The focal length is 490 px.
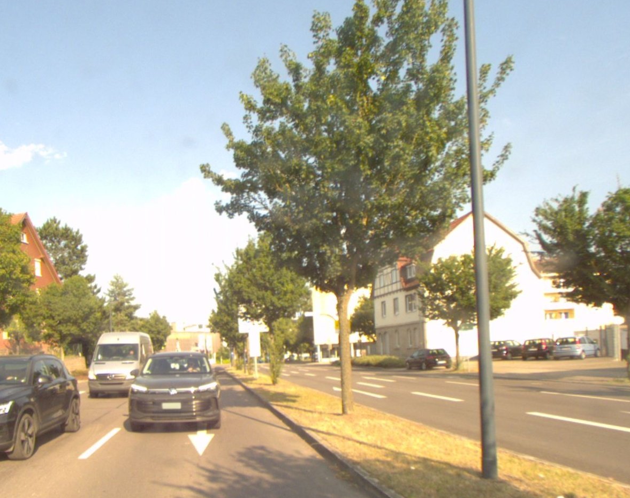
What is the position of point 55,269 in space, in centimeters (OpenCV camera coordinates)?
(-2486, 132, 4340)

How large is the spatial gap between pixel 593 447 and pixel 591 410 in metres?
5.21

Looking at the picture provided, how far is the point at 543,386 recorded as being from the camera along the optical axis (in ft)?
66.5

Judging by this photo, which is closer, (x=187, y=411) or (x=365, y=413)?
(x=187, y=411)

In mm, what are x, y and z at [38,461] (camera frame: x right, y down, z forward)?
(-4363, 3261, 6549)

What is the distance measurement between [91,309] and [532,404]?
83.0 ft

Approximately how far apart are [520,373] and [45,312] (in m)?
27.1

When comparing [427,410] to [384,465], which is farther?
[427,410]

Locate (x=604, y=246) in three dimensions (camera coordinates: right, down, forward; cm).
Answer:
(973, 23, 2047)

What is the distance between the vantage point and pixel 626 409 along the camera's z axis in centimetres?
1306

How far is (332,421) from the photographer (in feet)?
31.7

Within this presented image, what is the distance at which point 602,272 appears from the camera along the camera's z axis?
21470 millimetres

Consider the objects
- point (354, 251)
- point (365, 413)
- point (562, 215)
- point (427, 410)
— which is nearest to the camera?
point (354, 251)

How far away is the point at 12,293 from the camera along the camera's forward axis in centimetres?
1978

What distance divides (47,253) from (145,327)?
14363 mm

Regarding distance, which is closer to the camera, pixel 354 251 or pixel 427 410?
pixel 354 251

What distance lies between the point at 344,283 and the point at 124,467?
16.7ft

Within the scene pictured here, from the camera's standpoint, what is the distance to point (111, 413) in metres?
12.6

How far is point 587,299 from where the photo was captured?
2173 cm

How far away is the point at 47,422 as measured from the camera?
710 cm

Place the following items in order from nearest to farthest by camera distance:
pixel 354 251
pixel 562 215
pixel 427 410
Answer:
pixel 354 251
pixel 427 410
pixel 562 215

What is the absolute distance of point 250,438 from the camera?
8811 mm

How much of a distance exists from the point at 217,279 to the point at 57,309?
10225 mm
